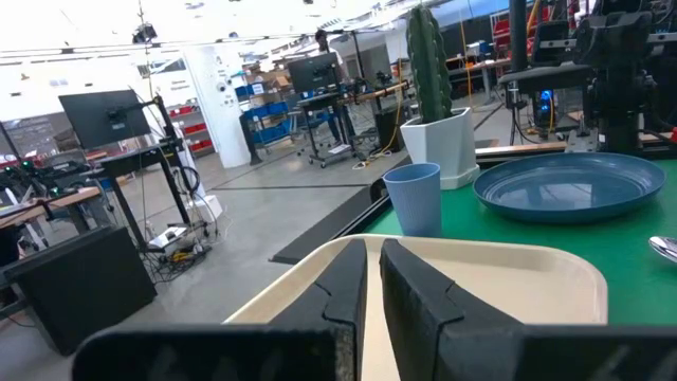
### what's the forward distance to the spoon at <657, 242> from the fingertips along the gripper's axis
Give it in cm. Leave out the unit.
21.9

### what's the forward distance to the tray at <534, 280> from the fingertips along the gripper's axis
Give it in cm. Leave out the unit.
22.1

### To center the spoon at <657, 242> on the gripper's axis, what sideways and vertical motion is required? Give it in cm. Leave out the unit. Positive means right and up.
[31.8, -11.2]

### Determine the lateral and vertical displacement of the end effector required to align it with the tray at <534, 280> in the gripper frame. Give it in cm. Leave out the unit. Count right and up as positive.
[20.0, -16.0]

